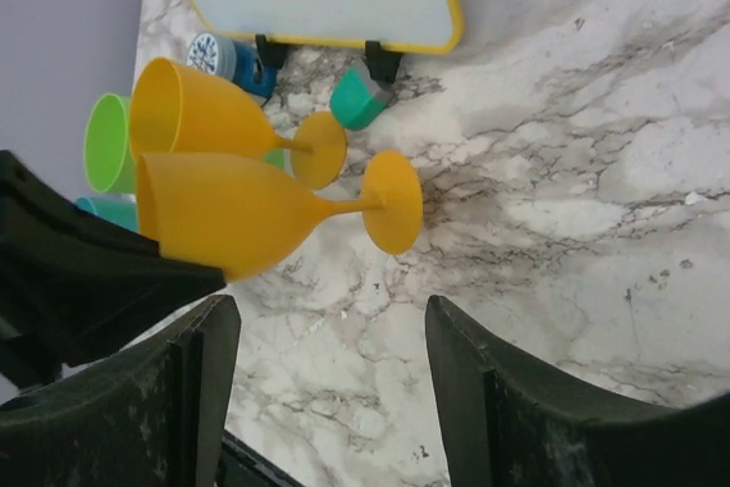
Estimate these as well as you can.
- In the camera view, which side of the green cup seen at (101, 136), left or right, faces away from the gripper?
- Left
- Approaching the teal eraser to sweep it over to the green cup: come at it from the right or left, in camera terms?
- Right
